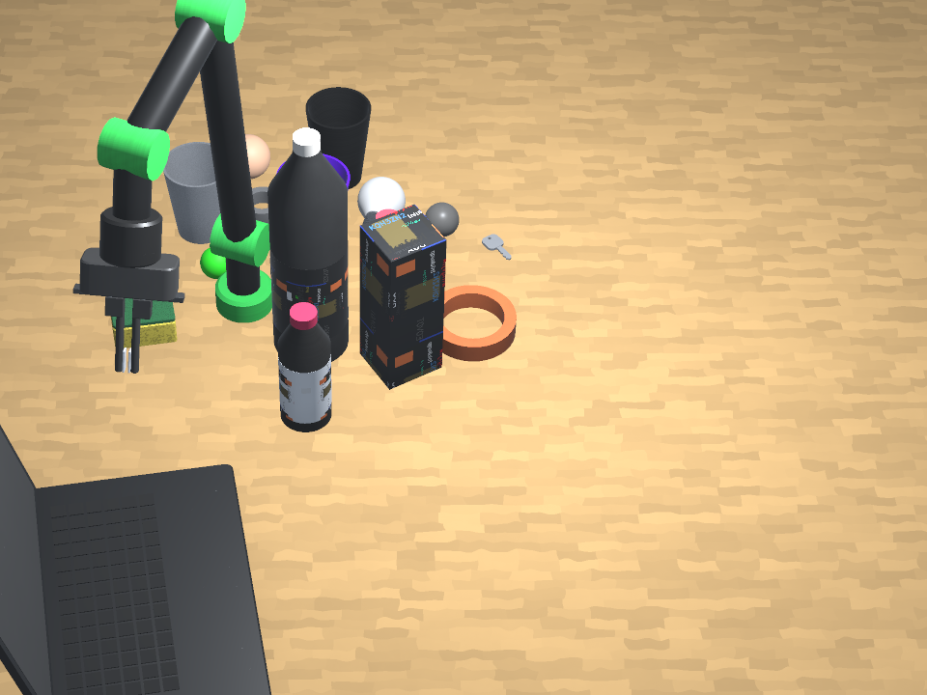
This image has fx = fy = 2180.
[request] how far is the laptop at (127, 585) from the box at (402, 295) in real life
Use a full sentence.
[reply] A straight line from the box at (402, 295) to the laptop at (127, 585) would be 0.44 m long.
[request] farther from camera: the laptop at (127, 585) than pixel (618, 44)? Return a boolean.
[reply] False
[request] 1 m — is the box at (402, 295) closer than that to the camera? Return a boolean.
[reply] False
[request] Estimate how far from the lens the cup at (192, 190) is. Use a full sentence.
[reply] The cup at (192, 190) has a depth from the camera of 2.60 m.
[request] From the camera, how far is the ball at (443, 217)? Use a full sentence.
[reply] The camera is separated from the ball at (443, 217) by 2.67 m.
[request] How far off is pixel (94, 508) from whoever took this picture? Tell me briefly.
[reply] Looking through the camera, pixel (94, 508) is about 2.36 m away.
